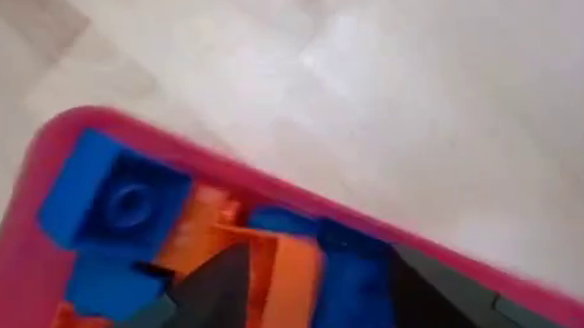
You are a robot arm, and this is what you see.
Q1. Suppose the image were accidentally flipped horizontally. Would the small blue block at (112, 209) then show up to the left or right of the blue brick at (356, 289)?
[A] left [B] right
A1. B

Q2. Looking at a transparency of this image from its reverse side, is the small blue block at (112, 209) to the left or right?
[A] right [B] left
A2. A

